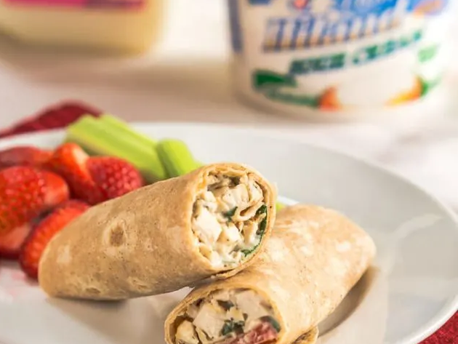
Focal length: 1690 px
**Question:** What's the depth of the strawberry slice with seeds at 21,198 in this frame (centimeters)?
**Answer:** 77.6cm

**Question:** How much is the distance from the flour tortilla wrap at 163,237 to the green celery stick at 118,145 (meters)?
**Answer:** 0.163m

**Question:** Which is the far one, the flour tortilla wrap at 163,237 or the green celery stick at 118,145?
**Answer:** The green celery stick

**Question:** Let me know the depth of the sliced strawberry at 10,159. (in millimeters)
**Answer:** 813mm

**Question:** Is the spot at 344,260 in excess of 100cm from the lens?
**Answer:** No

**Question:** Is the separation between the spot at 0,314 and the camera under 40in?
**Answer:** Yes

